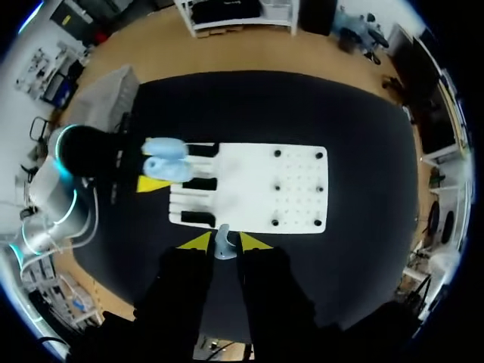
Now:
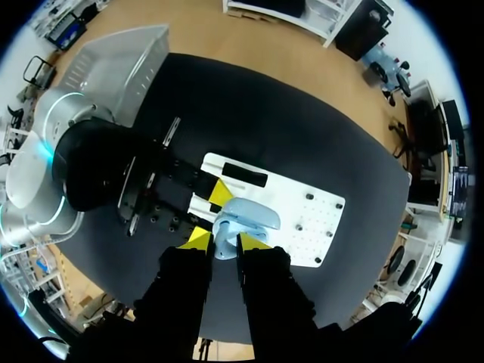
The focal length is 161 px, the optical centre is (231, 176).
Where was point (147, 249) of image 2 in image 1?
[147, 241]
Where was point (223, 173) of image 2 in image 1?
[188, 154]
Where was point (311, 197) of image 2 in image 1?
[279, 153]
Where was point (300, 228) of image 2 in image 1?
[278, 188]
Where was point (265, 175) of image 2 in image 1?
[219, 143]
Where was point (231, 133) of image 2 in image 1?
[192, 124]
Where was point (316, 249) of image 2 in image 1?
[310, 210]
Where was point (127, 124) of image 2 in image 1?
hidden
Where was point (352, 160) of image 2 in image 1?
[320, 109]
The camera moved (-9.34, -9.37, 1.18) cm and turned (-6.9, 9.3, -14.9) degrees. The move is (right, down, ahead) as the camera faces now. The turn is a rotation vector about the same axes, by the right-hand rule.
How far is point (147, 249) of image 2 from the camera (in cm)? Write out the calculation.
Same point in image 1: (147, 241)
Lens distortion: too large to triangulate
Depth by eye ≈ 26.3 cm
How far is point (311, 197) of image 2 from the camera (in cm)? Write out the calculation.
Same point in image 1: (279, 153)
Lens distortion: too large to triangulate
Depth by eye ≈ 26.1 cm
